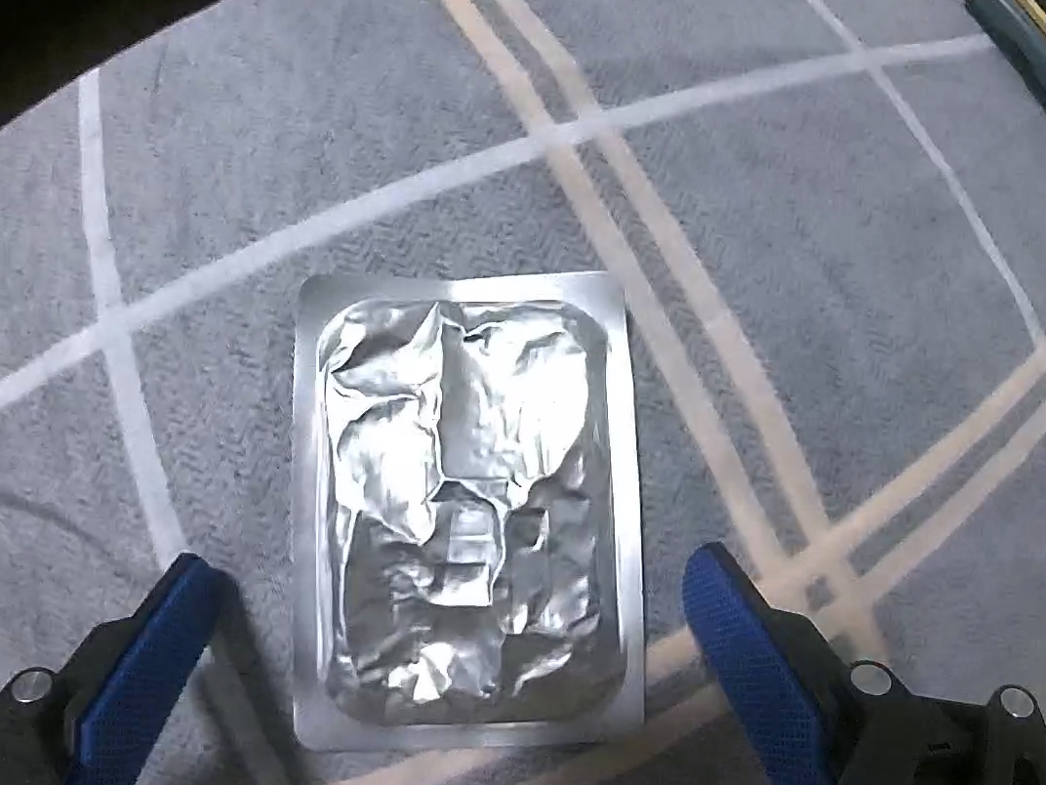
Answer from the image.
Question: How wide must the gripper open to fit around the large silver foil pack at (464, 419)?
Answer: 6.8 cm, roughly.

